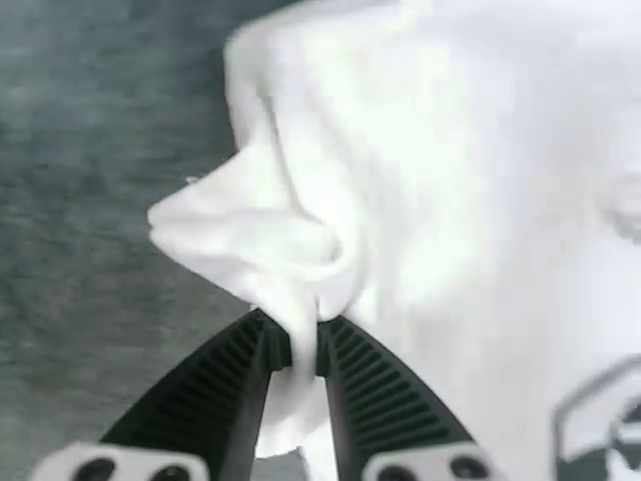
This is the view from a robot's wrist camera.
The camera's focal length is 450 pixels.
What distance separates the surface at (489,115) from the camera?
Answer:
11.7 cm
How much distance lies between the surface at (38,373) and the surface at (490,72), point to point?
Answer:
17.8 cm
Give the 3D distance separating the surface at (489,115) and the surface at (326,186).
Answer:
4.6 cm
